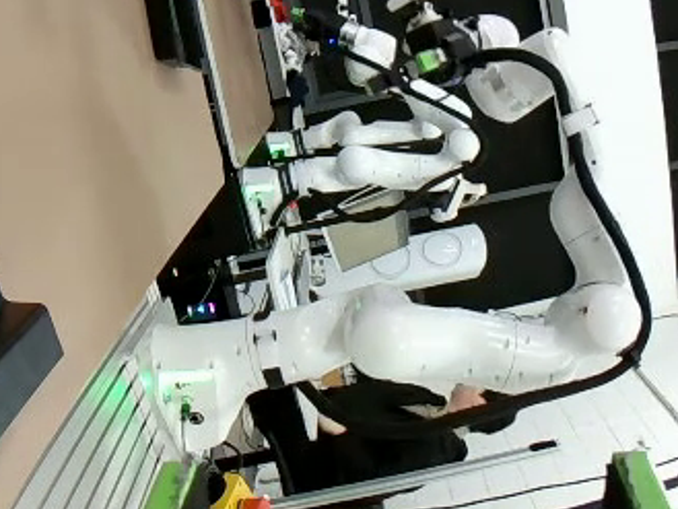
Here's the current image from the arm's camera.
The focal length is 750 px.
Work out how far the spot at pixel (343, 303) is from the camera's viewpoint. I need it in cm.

108.4 centimeters

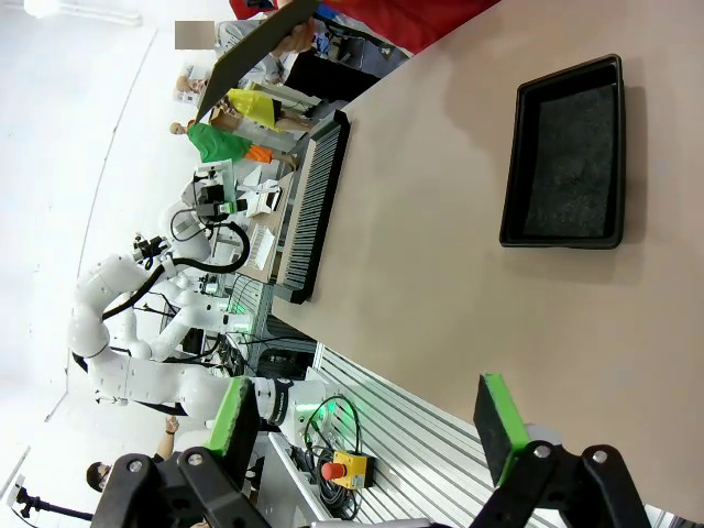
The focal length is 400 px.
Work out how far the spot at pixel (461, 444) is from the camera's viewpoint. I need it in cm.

59.7 centimeters

